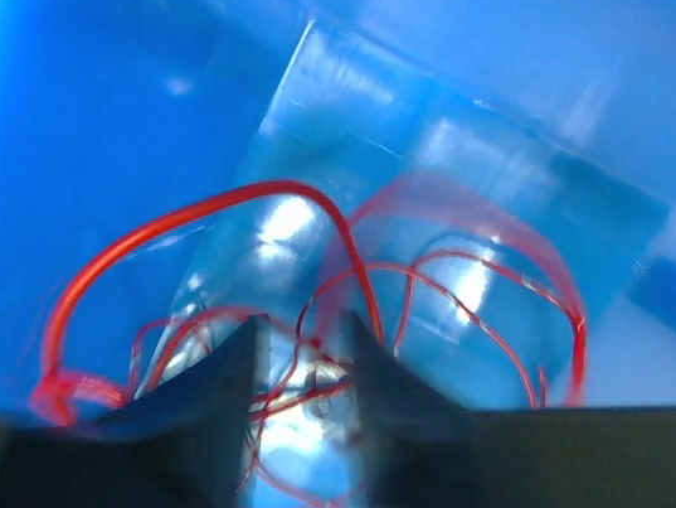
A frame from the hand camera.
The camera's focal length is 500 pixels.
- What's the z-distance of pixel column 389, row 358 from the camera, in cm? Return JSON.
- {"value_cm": 10.5}
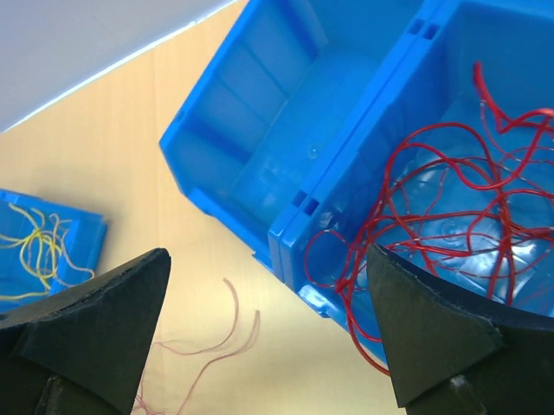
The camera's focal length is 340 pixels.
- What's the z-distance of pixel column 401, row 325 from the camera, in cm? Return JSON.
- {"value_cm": 10.7}
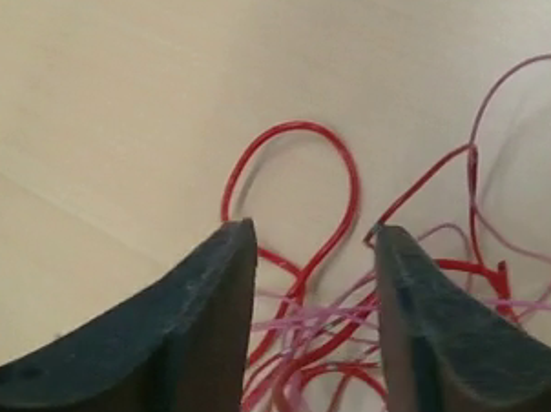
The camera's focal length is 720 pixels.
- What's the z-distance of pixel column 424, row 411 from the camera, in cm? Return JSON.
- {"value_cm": 6.9}
